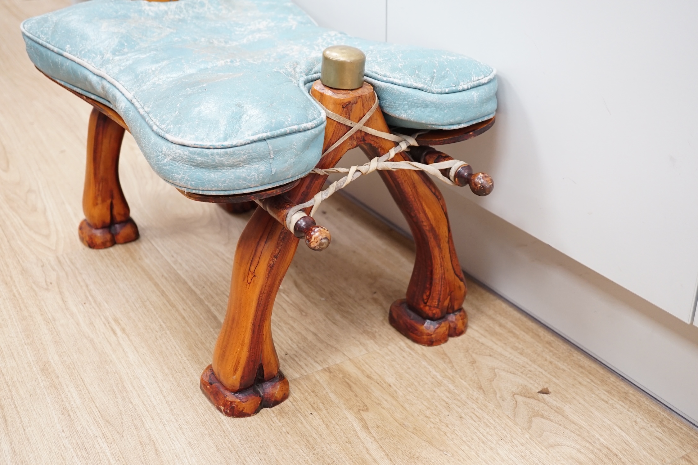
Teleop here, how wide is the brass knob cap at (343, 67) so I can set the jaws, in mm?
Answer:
About 45 millimetres
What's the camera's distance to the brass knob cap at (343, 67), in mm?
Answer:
About 1066 millimetres
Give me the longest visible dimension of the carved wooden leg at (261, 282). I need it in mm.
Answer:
About 379 millimetres
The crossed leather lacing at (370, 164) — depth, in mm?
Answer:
About 1120 millimetres
